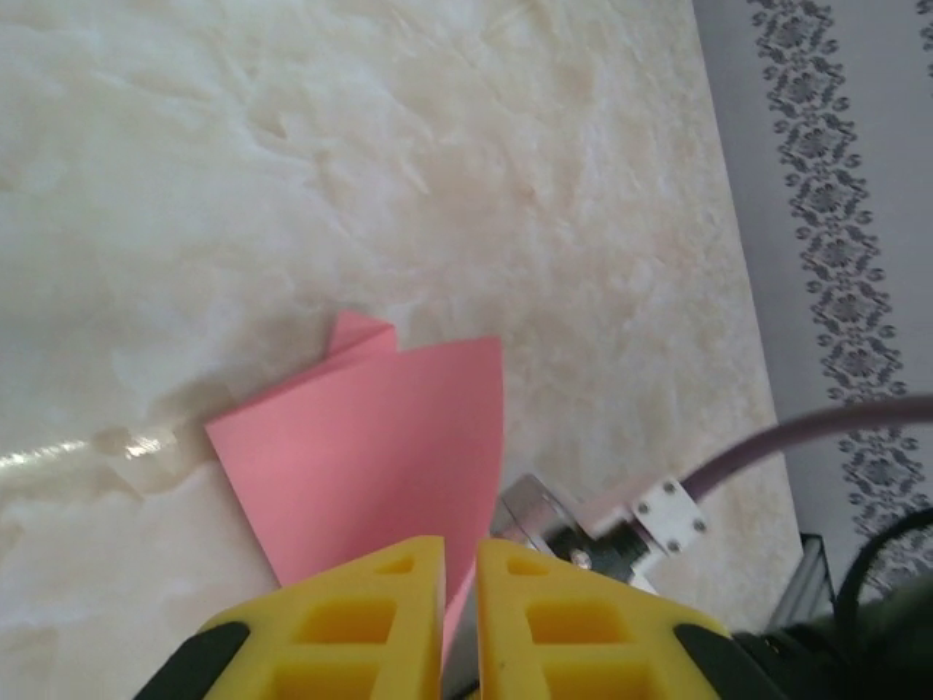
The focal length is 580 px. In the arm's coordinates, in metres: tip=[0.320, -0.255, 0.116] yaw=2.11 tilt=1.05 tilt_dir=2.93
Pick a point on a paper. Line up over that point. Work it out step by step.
Paper: pixel (309, 441)
Spot straight below the gripper: (180, 532)
Error right in the image ≈ 0.028 m
Error up in the image ≈ 0.027 m
Image right, in the arm's axes = (cos(yaw), sin(yaw)) = (cos(2.11), sin(2.11)) = (-0.513, 0.858)
Image up, in the arm's axes = (-sin(yaw), cos(yaw)) = (-0.858, -0.513)
Move = error right · image right + error up · image up = 0.028 · (-0.513, 0.858) + 0.027 · (-0.858, -0.513) = (-0.038, 0.010) m
Goal = tip + move = (0.320, -0.255) + (-0.038, 0.010) = (0.282, -0.245) m
Length of the move = √((-0.038)² + 0.010²) = 0.039 m
Lined up to begin with (within 0.02 m)? 0.039 ≥ 0.02, so no
